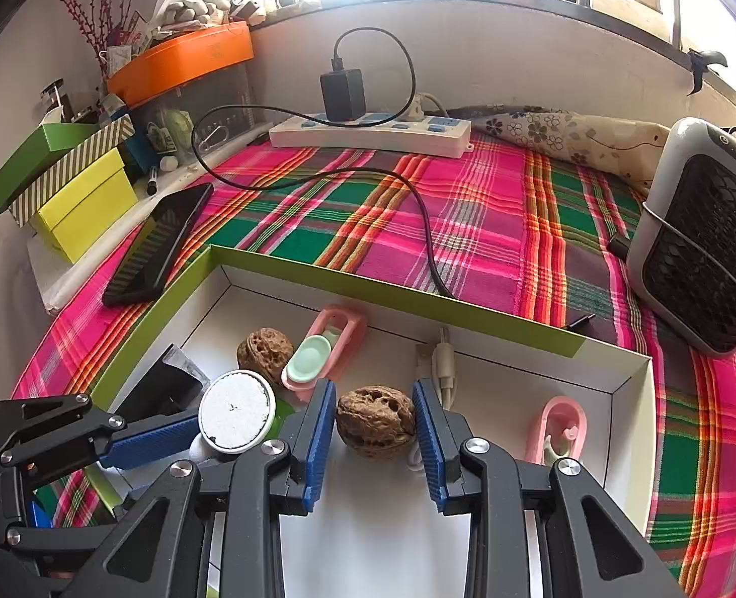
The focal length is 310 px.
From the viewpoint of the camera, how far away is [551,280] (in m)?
0.170

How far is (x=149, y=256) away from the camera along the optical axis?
0.219 meters

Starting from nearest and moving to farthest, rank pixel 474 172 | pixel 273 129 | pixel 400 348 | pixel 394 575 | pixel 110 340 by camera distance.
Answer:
pixel 394 575
pixel 400 348
pixel 110 340
pixel 474 172
pixel 273 129

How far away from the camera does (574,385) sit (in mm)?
119

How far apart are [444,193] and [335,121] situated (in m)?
0.193

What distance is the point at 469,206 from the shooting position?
0.744 feet

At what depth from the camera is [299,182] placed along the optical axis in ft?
0.926

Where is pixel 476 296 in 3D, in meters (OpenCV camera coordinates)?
(0.061, -0.001, 0.167)

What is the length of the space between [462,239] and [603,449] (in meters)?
0.156

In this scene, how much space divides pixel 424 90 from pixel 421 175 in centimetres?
20.2

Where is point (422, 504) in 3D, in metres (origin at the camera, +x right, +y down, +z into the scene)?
(0.021, 0.080, 0.100)

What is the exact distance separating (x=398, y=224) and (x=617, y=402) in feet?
0.586

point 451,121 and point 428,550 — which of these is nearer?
point 428,550

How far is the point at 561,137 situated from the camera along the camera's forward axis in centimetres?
26.8

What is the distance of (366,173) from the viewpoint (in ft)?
0.913

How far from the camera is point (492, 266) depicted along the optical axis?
18.3 centimetres

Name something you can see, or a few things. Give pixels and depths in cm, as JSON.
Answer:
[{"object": "pink hook", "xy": [562, 428], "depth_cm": 9.7}, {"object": "white plug", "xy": [441, 365], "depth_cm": 12.5}, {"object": "brown walnut", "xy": [376, 421], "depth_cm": 10.1}]

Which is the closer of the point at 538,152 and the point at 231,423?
the point at 231,423
